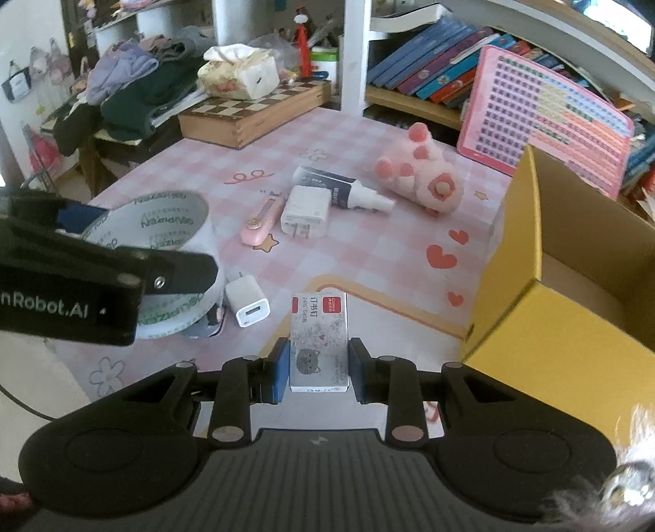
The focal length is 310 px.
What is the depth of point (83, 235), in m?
0.134
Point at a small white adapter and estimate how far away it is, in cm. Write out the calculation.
Position in the image: (248, 307)
Endpoints: (235, 278), (258, 322)
Size in pixels = sqrt((258 - 235)^2 + (322 - 278)^2) = 50 px
Real size ≈ 3.9 cm
Depth = focal length * real size / size in pixels = 310 * 3.9 / 50 = 24.2 cm
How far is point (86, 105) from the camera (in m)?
0.501
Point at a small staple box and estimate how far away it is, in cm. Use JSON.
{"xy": [319, 340], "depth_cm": 14.7}
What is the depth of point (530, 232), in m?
0.159
